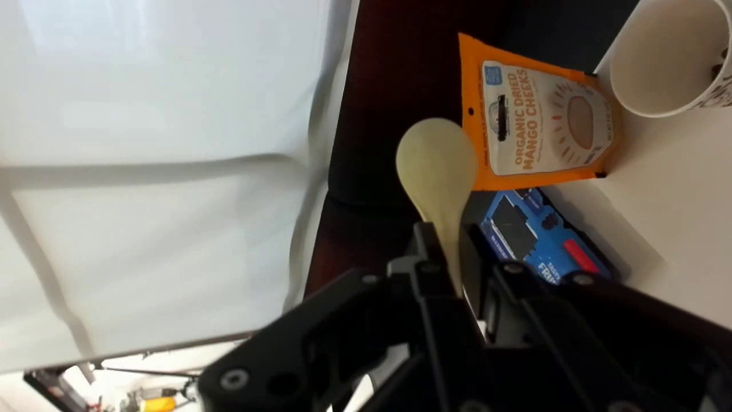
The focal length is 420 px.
- the orange pouch at column 549, row 114 to the pale cream spoon at column 438, row 166 depth separation: 0.23 m
- the point at column 111, row 380 to the point at column 226, row 224 depth separation: 1.80 m
- the point at column 317, row 129 to the point at column 335, row 43 depth separation: 0.19 m
- more distant: the point at column 221, row 130 or the point at column 119, row 289: The point at column 119, row 289
